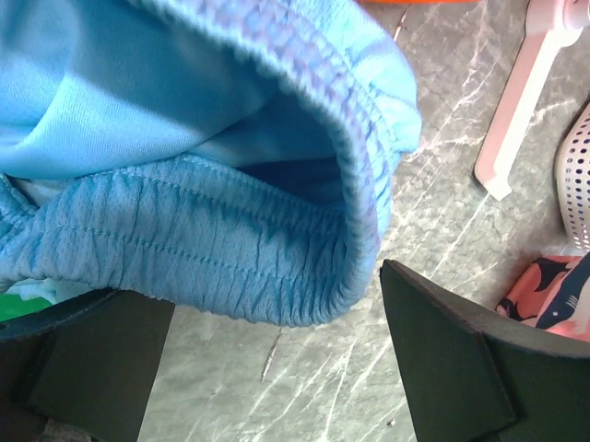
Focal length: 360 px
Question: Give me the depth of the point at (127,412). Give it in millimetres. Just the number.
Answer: 106

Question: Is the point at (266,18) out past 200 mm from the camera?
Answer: No

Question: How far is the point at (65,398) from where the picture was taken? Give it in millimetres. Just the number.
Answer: 77

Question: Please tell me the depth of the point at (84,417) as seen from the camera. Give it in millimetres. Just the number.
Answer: 84

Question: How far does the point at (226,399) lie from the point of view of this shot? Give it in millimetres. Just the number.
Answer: 242

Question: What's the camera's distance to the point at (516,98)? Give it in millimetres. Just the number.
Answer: 332

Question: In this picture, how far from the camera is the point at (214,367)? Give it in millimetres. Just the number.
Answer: 232

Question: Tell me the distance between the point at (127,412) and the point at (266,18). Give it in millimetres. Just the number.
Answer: 112

